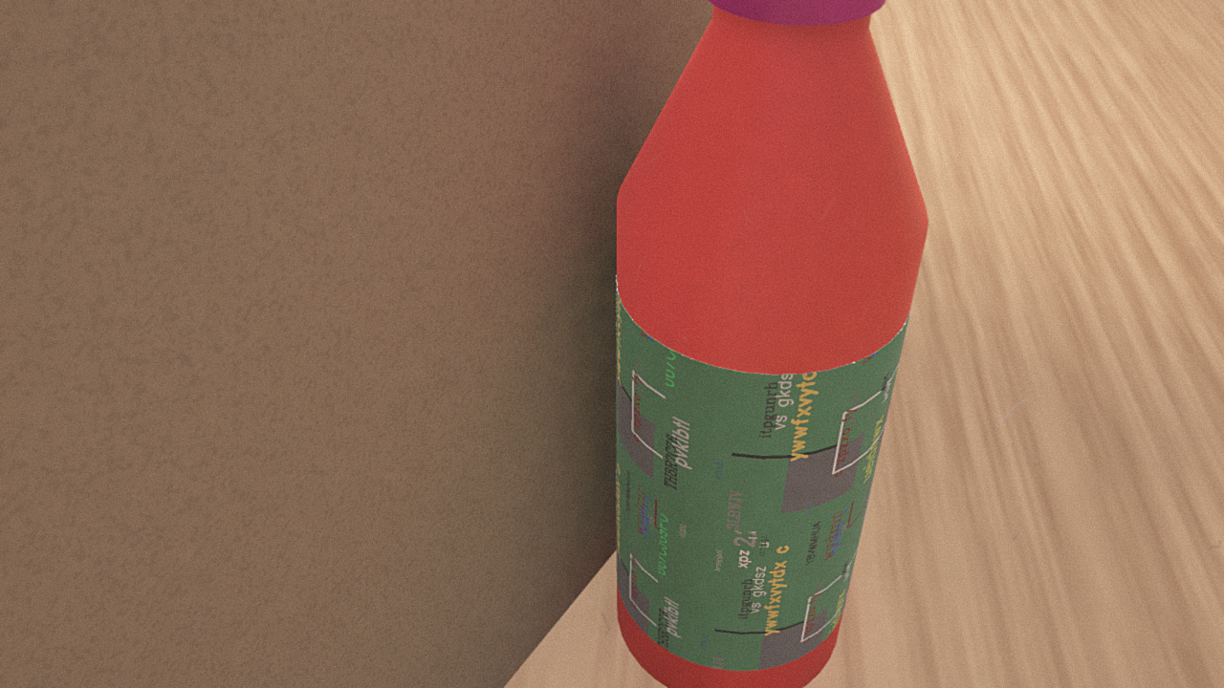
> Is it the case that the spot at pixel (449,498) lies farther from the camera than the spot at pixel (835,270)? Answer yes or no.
Yes
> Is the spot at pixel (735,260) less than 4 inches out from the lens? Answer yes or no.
No
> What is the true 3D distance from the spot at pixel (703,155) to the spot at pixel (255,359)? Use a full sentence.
The distance separating the spot at pixel (703,155) and the spot at pixel (255,359) is roughly 3.1 inches.
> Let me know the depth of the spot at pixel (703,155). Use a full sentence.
The photo places the spot at pixel (703,155) at a depth of 6.8 inches.
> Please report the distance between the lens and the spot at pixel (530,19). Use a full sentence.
The spot at pixel (530,19) appears at a camera distance of 6.7 inches.
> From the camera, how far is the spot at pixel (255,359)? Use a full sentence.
In this image, the depth of the spot at pixel (255,359) is roughly 5.6 inches.
